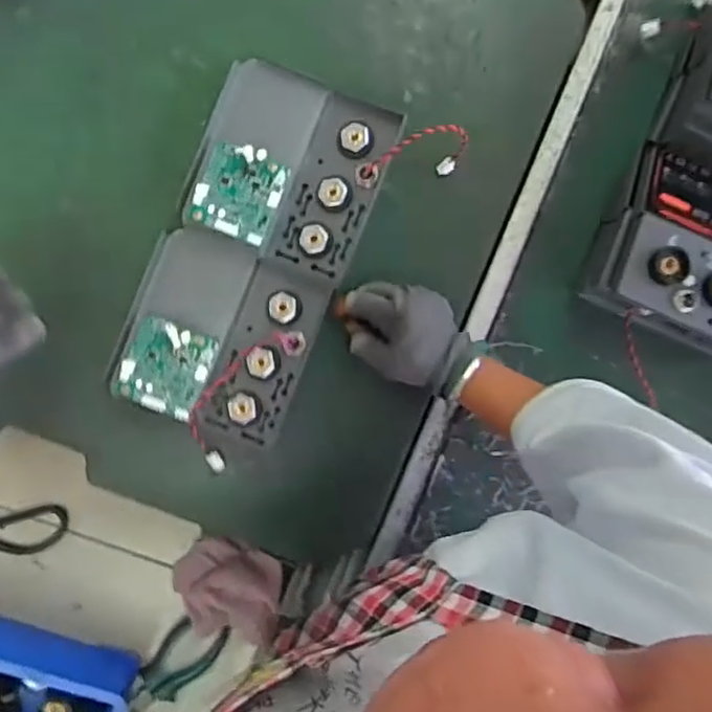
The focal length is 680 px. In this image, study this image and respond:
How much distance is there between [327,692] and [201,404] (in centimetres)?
29.5

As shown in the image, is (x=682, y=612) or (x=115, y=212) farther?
(x=115, y=212)

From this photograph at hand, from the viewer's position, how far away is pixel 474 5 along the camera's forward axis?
599mm

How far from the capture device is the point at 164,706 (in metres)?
0.675

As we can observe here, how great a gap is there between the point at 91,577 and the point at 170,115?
17.81 inches

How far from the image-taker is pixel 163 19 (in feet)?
1.906

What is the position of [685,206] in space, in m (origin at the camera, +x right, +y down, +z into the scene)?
(0.271, -0.123, 0.556)

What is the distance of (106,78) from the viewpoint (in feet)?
1.853

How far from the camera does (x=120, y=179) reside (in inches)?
22.69

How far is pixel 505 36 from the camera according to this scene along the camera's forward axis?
0.600m

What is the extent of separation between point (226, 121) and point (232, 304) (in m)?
0.152

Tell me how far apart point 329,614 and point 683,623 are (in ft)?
0.684

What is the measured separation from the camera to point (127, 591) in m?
0.681

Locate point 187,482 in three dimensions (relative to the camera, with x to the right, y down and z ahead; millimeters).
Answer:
(-150, 113, 604)

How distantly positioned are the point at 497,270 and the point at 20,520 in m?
0.519

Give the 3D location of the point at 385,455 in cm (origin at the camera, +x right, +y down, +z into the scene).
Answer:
(2.7, 9.1, 61.8)

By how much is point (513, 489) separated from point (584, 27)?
42.6 centimetres

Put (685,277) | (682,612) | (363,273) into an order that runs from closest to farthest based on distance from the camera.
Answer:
(682,612) → (685,277) → (363,273)

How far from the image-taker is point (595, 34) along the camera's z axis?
622 millimetres

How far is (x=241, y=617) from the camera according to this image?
26.73 inches

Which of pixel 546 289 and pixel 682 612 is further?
pixel 546 289

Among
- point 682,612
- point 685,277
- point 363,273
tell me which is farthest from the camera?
point 363,273
